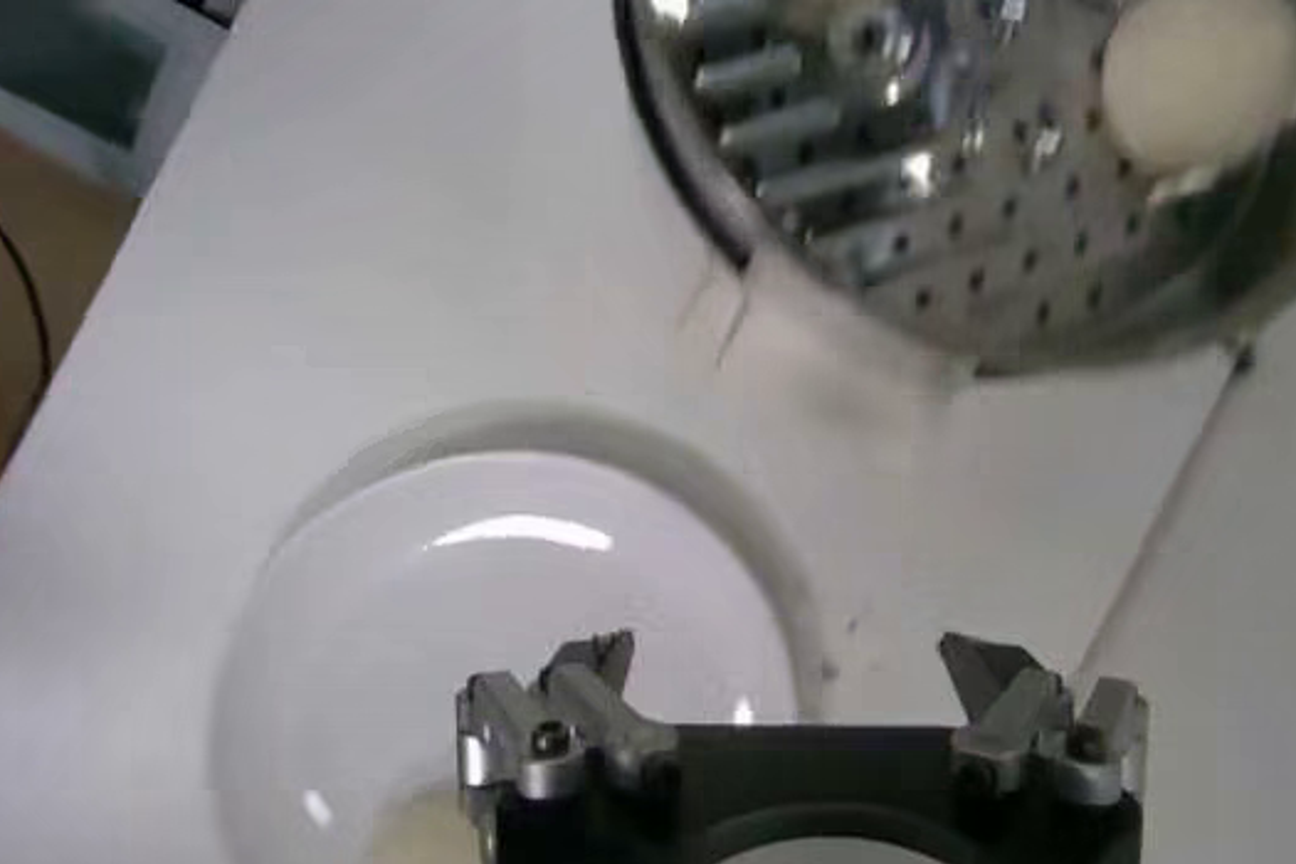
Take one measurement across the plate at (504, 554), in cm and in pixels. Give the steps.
Actual size ≈ 29.0 cm
Edge pixels: (212, 755), (723, 543)
Size in the image = sqrt((723 - 212)^2 + (755 - 543)^2) = 553 px
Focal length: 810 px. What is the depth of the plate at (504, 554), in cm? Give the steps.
Distance = focal length * actual size / size in the image = 810 * 29.0 / 553 = 42.5 cm
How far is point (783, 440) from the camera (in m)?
0.474
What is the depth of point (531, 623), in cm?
45.7
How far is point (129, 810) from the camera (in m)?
0.437
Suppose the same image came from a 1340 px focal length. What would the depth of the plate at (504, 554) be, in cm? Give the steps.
Distance = focal length * actual size / size in the image = 1340 * 29.0 / 553 = 70.3 cm
